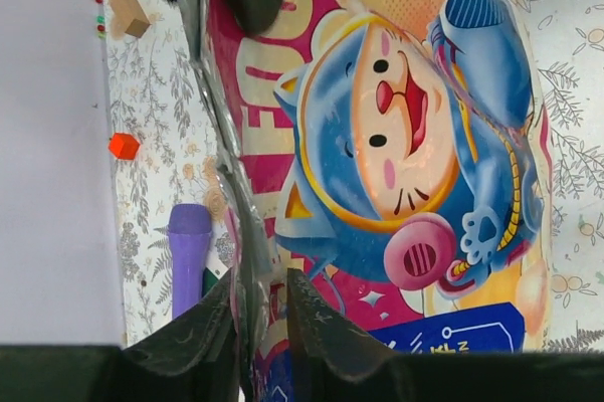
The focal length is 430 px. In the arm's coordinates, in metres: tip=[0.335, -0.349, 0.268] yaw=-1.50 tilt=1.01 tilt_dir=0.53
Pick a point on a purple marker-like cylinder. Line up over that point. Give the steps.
Purple marker-like cylinder: pixel (190, 224)
Where the gripper would land: (444, 243)
Gap right in the picture ≈ -0.252 m
Gap up in the picture ≈ 0.014 m
Picture right, in the arm's axes = (cos(yaw), sin(yaw)) = (cos(-1.50), sin(-1.50)) = (0.071, -0.997)
Picture up, in the arm's axes = (-sin(yaw), cos(yaw)) = (0.997, 0.071)
Move = gap right × picture right + gap up × picture up = -0.252 × (0.071, -0.997) + 0.014 × (0.997, 0.071) = (-0.004, 0.252) m
New position = tip + move = (0.335, -0.349) + (-0.004, 0.252) = (0.331, -0.097) m
Length of the move = √((-0.004)² + 0.252²) = 0.252 m
Lined up to begin with (within 0.02 m)? 0.252 ≥ 0.02, so no
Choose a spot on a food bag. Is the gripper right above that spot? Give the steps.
Food bag: pixel (377, 104)
Where the gripper would land: (444, 243)
Gap right in the picture ≈ 0.027 m (measured in the arm's xy plane; from this camera angle, the point appears left of the landing spot)
Gap up in the picture ≈ 0.063 m
Picture right, in the arm's axes = (cos(yaw), sin(yaw)) = (cos(-1.50), sin(-1.50)) = (0.071, -0.997)
Picture up, in the arm's axes = (-sin(yaw), cos(yaw)) = (0.997, 0.071)
Move = gap right × picture right + gap up × picture up = 0.027 × (0.071, -0.997) + 0.063 × (0.997, 0.071) = (0.065, -0.022) m
New position = tip + move = (0.335, -0.349) + (0.065, -0.022) = (0.400, -0.371) m
Length of the move = √(0.065² + (-0.022)²) = 0.069 m
Lined up (within 0.02 m)? 0.069 ≥ 0.02, so no
